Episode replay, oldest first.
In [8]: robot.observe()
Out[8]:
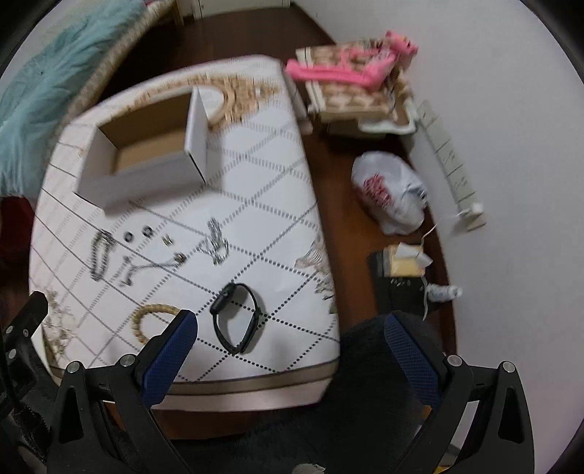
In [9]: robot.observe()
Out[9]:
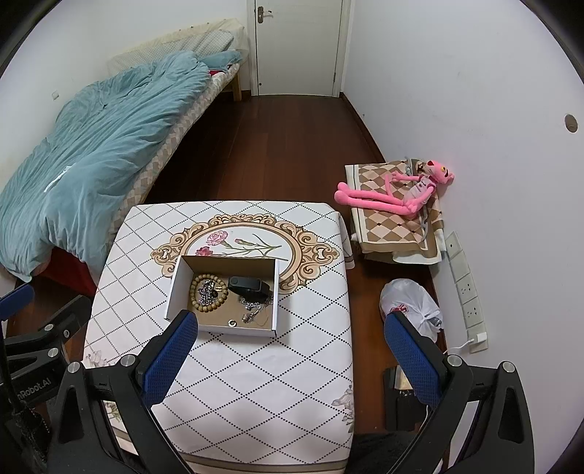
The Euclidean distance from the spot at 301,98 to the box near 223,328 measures 235 centimetres.
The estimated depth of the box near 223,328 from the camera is 32 centimetres.
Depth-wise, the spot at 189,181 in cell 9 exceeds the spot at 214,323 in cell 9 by 86 centimetres.
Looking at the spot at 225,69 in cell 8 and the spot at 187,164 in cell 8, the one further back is the spot at 225,69 in cell 8.
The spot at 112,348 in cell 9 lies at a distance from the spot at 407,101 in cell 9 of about 147 centimetres.
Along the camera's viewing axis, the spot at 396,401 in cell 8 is 18 centimetres out.
